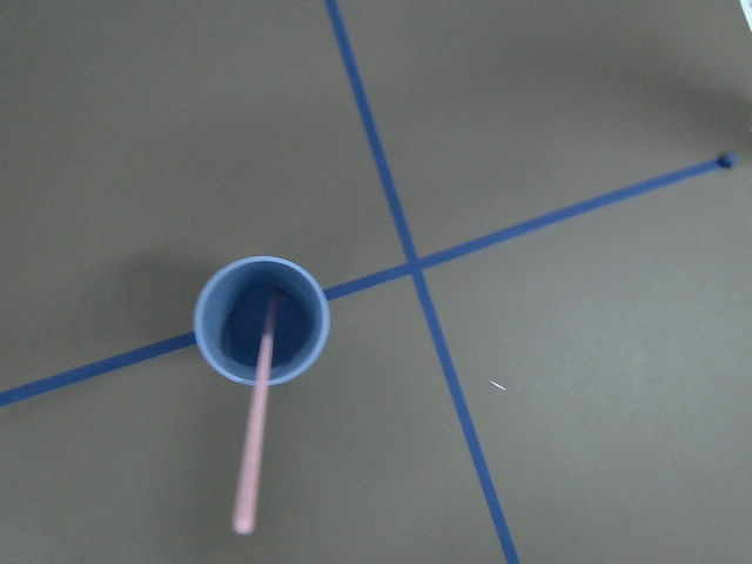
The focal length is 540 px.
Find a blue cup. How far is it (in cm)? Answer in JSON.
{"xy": [226, 328], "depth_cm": 41.0}
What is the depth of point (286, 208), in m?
0.439
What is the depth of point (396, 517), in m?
0.438
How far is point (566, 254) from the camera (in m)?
0.481
